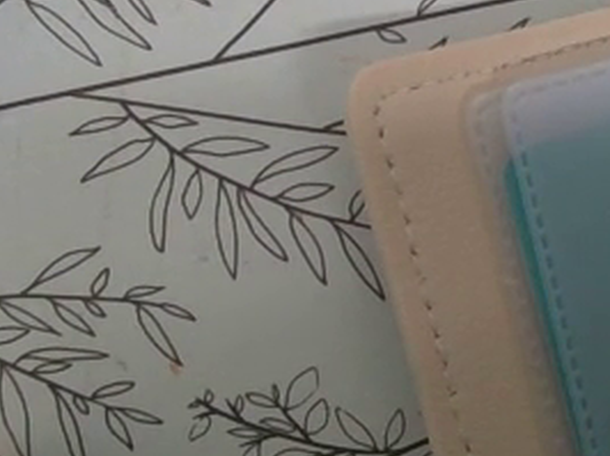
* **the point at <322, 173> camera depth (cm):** 9.9
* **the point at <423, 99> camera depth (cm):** 9.5
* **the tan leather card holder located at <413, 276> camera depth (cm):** 9.8
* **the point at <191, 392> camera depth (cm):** 10.1
